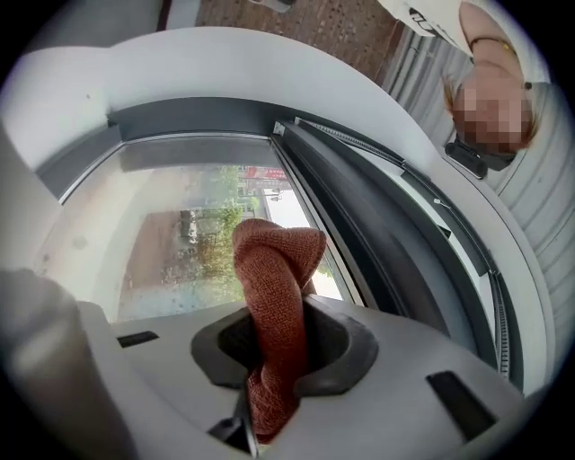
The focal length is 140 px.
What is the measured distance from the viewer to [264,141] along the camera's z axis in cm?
47.2

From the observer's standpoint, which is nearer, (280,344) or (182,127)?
(280,344)

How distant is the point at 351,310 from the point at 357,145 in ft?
2.236

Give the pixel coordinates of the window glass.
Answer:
[172, 234]

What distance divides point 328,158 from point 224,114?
1.372ft

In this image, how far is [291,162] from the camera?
29.7 centimetres

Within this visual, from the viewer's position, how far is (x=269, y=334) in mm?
67

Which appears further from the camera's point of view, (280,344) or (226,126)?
(226,126)

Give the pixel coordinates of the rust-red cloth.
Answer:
(274, 270)

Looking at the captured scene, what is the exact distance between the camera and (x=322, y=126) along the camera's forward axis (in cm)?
45.3

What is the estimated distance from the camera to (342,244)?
16.1 centimetres

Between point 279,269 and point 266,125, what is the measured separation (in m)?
0.527

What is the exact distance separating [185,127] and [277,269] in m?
0.555

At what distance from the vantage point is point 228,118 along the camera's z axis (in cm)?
37.3

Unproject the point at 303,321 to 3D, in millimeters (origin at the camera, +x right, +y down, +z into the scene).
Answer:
(11, 61, 76)

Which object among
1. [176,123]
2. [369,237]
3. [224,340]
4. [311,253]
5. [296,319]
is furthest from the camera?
[176,123]

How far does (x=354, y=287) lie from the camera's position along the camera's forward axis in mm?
137

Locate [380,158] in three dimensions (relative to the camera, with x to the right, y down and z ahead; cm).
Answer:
(51.2, -36.1, 60.3)

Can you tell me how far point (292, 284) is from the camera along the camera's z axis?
0.083 m
